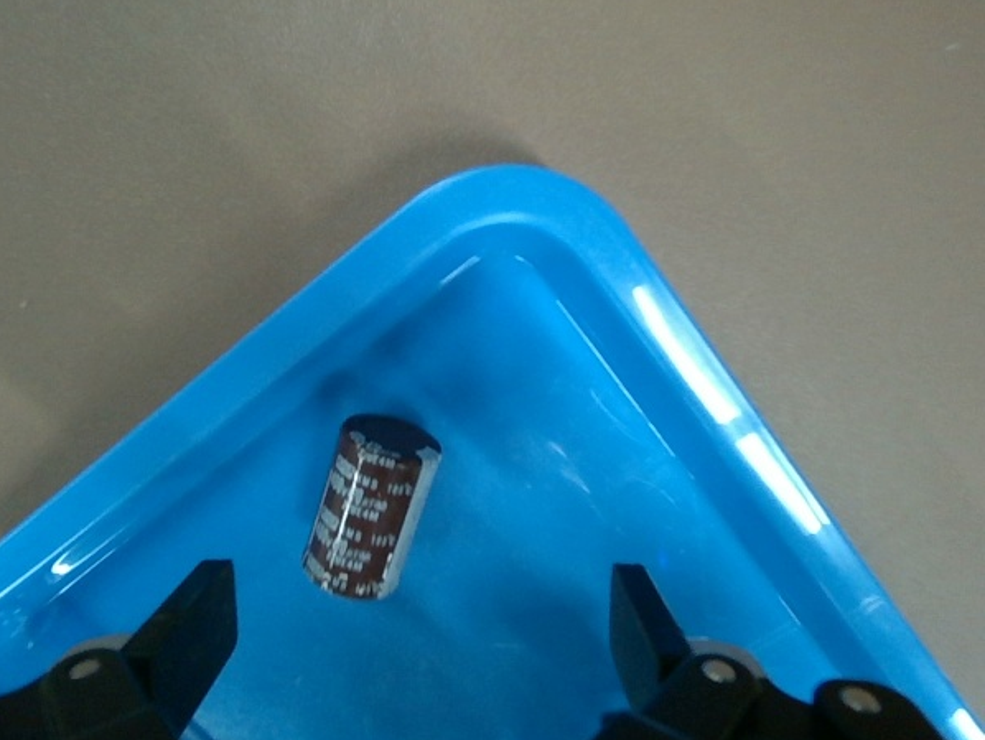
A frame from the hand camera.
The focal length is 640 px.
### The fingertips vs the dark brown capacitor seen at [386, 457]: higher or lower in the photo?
lower

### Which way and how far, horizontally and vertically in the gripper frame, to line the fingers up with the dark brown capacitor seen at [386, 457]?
left: 1.0 cm and up: 3.5 cm

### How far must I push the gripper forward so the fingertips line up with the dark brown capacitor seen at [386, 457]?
about 0.7 cm

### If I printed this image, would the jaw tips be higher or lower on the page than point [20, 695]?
higher

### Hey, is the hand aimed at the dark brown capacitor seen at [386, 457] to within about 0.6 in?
no

